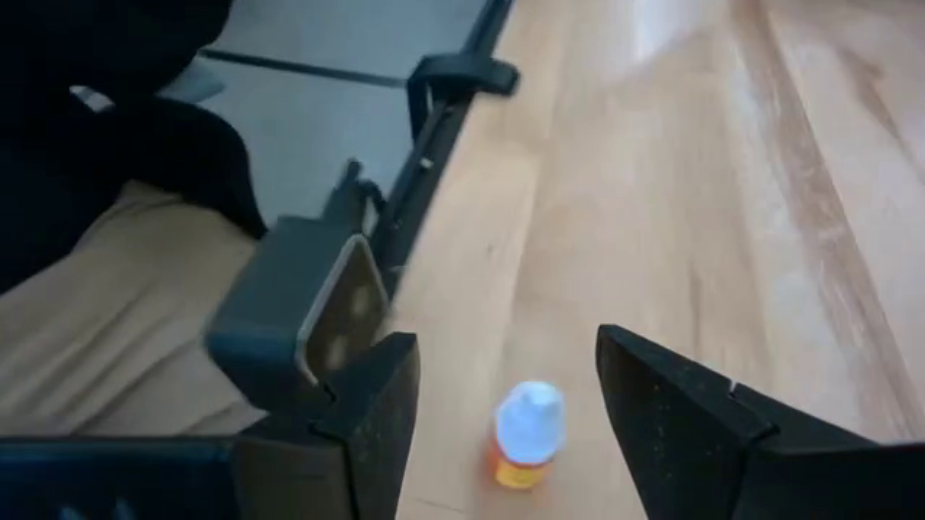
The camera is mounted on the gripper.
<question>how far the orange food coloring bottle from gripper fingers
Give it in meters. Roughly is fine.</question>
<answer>Roughly 0.02 meters</answer>
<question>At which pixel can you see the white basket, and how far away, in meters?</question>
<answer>No white basket visible</answer>
